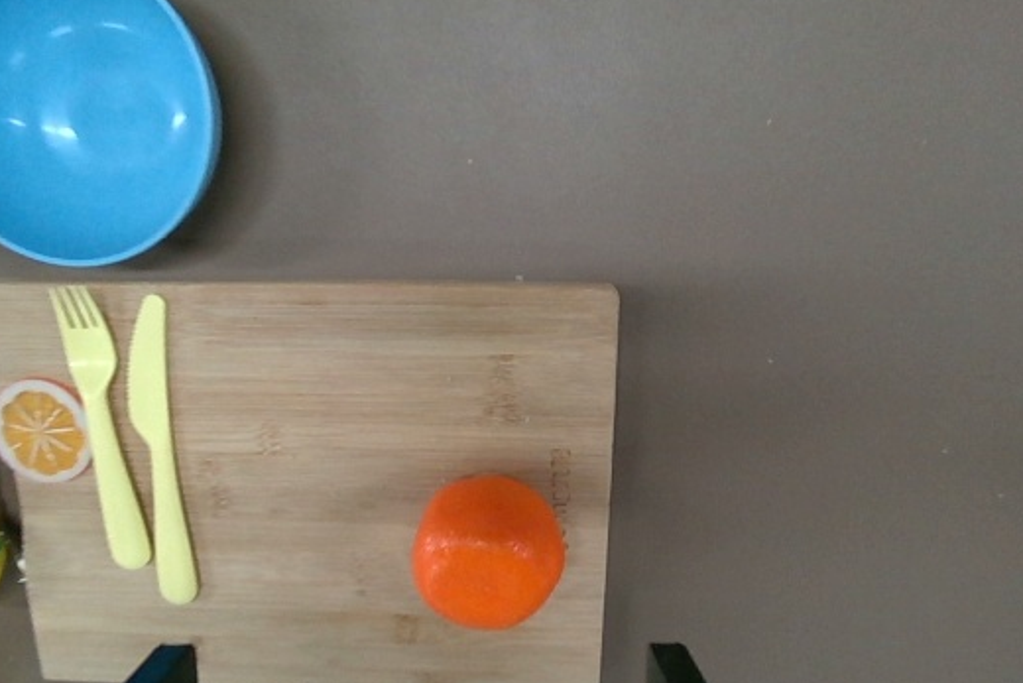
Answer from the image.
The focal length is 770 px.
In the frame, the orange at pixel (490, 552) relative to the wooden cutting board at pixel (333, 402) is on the right.
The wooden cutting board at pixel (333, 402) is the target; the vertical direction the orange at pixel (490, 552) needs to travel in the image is up.
